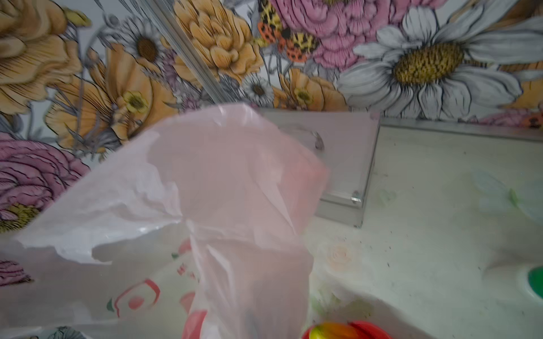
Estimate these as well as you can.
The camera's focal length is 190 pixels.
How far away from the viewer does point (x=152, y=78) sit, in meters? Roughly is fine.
Roughly 0.56 meters.
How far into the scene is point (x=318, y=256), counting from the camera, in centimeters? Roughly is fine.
Point (x=318, y=256) sits about 42 centimeters away.
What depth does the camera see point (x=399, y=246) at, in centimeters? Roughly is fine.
About 37 centimeters from the camera.
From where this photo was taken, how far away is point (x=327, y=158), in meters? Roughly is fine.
Around 0.33 meters.
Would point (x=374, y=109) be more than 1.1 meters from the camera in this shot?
no
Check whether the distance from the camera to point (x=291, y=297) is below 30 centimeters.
yes
